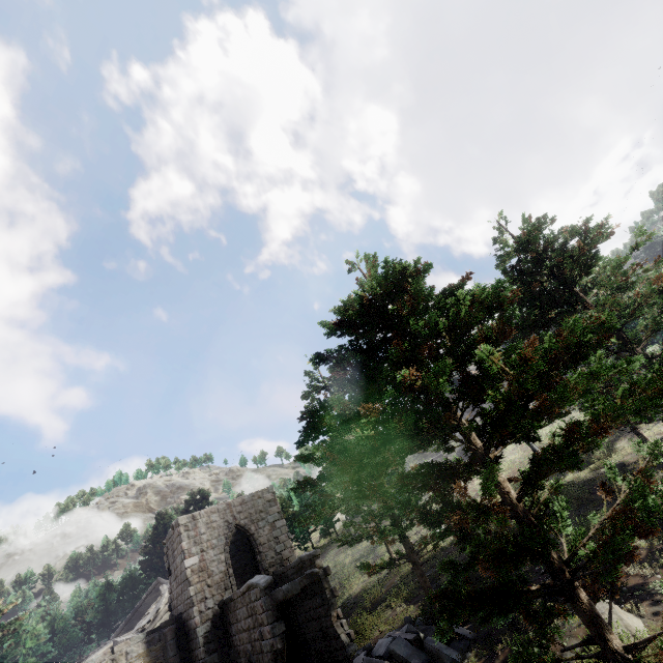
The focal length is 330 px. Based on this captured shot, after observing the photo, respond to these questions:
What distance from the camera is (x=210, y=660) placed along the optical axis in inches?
603

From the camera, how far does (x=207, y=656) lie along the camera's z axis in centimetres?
1538

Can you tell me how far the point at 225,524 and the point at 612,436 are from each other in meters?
23.8

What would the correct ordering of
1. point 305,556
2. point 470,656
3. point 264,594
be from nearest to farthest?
point 470,656 < point 264,594 < point 305,556

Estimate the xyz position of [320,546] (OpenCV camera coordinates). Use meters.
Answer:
(-1.91, 37.81, 58.31)

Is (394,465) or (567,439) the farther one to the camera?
(394,465)

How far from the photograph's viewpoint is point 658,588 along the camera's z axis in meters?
7.76

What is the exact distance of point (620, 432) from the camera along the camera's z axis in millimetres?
20000

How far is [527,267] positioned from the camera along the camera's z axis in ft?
46.2

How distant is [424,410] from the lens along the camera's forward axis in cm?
525

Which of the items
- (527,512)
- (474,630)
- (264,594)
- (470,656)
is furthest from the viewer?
(264,594)

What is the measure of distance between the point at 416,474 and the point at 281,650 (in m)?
11.1

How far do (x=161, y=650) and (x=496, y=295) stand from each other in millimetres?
22898

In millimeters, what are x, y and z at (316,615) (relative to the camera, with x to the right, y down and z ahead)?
(-713, 13497, 15734)

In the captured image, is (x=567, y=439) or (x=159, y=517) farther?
(x=159, y=517)

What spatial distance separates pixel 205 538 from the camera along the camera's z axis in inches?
723

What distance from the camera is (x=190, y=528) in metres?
18.3

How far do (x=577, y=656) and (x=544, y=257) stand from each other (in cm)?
1351

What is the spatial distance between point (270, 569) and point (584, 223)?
22.7 meters

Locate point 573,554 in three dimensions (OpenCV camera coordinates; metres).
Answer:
(3.67, 3.39, 5.03)

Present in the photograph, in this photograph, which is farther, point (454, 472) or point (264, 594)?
point (264, 594)

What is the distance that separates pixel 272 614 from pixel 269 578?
46.8 inches

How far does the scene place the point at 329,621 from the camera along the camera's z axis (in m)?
15.0
